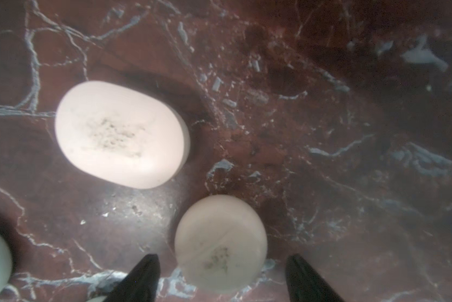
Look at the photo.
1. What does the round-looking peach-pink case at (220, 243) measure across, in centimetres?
Roughly 4.8 cm.
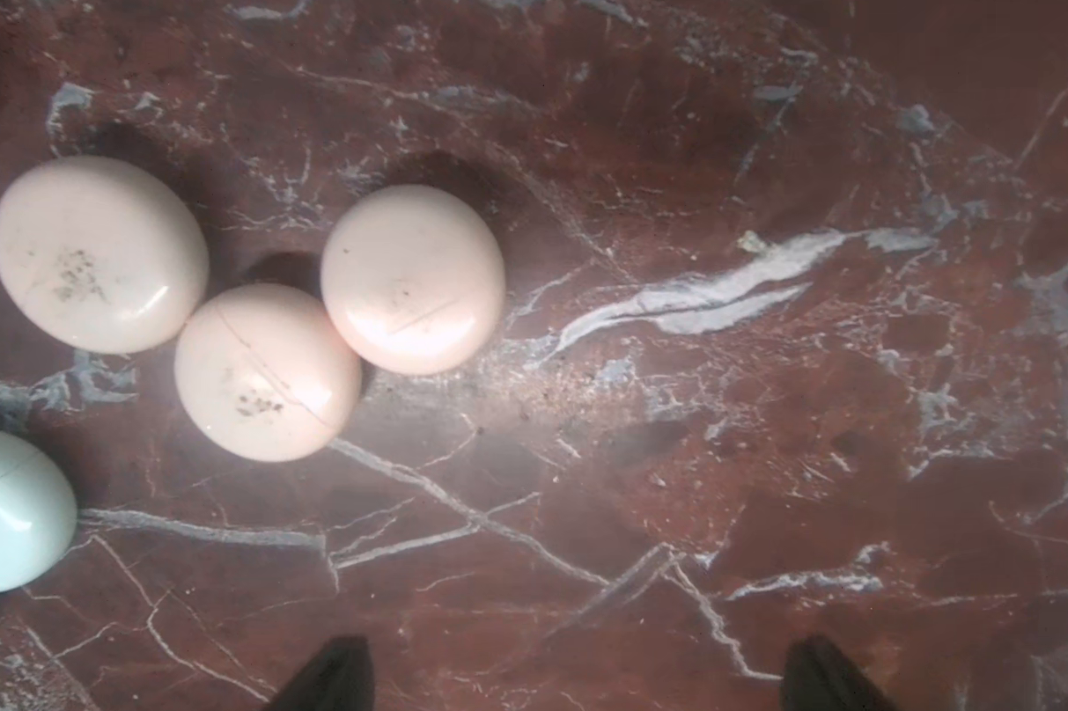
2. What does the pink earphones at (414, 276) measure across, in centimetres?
Roughly 4.8 cm.
